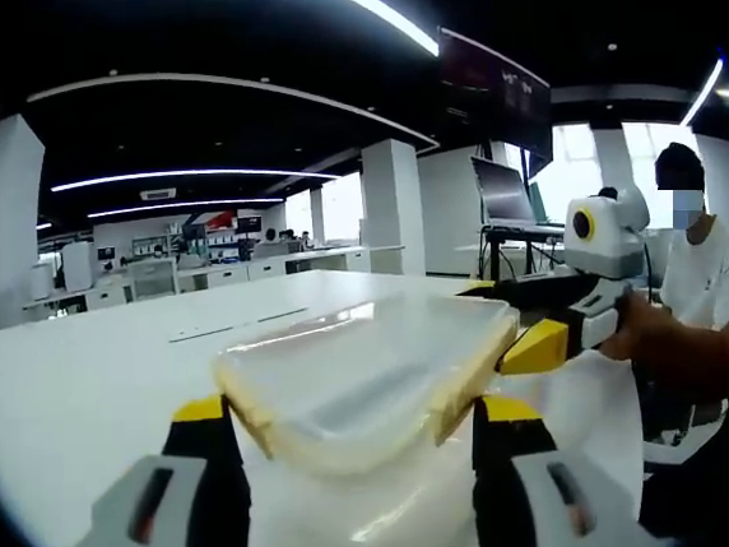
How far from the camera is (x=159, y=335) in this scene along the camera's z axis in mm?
392

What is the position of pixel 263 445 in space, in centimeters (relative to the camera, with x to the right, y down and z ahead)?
(-4.0, 6.9, 8.6)

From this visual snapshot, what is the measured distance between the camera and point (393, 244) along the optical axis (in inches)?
174.49

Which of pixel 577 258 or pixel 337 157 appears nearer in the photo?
pixel 577 258

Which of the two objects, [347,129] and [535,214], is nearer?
[535,214]

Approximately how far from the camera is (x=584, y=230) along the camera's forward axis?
0.163m

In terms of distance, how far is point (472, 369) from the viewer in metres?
0.112

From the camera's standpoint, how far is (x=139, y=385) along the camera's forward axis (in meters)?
0.214

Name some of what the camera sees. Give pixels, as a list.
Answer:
- box (365, 370)
- white table (82, 378)

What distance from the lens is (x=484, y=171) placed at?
80.2 cm

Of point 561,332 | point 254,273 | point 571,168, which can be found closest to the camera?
point 561,332

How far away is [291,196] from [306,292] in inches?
219.55

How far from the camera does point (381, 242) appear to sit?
4.601 m

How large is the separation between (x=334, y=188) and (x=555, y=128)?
471.5cm

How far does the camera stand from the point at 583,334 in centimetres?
11.1

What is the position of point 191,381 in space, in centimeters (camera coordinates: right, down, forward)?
(-19.7, 12.5, 24.3)

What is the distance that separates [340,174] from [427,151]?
6.189 ft

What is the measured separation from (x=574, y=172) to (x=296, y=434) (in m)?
5.057
